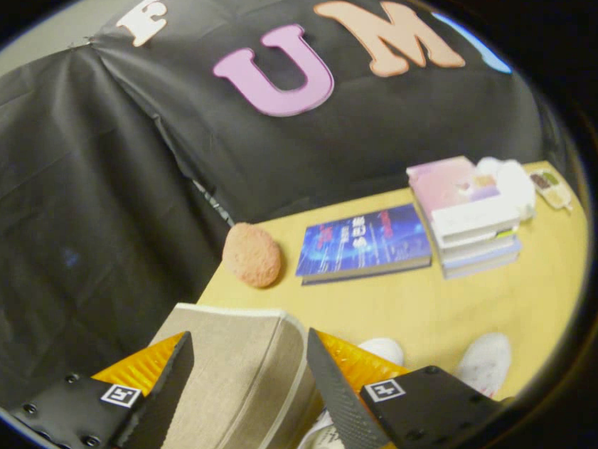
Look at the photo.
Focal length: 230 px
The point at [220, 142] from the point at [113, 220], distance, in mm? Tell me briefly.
roughly 457 mm

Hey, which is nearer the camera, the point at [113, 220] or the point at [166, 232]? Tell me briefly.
The point at [113, 220], it seems.

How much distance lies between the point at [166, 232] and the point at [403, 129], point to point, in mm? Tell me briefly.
Just about 822 mm.

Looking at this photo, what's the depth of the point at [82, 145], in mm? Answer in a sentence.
I'd say 438 mm.

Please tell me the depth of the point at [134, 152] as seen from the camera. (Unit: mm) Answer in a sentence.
It's roughly 607 mm from the lens.

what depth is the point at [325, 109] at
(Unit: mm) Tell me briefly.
Somewhere near 618 mm.

